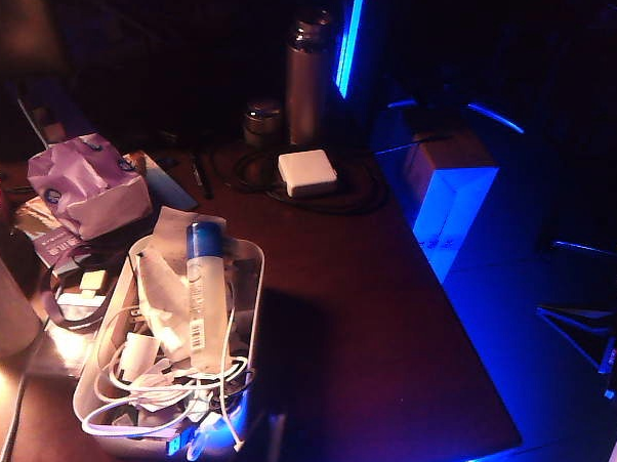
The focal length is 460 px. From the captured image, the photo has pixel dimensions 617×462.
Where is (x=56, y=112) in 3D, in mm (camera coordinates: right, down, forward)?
(-395, -187, 748)

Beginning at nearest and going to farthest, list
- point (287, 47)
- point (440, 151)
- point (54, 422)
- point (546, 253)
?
point (54, 422)
point (287, 47)
point (440, 151)
point (546, 253)

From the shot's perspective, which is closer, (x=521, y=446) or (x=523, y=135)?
(x=521, y=446)

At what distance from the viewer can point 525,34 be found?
1.91m

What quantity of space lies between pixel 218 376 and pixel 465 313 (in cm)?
120.9

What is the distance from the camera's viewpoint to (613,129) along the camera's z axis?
178.6 cm

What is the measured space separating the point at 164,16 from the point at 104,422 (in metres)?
0.77

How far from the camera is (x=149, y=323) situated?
48.5cm

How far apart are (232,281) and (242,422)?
159 millimetres

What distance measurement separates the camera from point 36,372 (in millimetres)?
514

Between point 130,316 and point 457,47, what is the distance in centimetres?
192.9

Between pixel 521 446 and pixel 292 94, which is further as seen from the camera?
pixel 292 94

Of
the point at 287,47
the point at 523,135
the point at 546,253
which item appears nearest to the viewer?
the point at 287,47

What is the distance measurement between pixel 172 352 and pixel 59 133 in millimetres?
424

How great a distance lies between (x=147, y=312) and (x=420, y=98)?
1.82 meters

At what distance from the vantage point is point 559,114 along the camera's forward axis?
76.96 inches

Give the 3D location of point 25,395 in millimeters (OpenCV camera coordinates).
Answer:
(-297, 174, 497)

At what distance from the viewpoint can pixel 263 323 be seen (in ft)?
1.88

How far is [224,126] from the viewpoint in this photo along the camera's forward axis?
816 mm

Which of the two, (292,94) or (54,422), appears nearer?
(54,422)

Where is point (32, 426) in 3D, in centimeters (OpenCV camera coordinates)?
(-27.9, 19.8, 47.7)

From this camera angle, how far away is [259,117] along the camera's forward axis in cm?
75.4

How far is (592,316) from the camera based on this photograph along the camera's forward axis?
0.48 metres
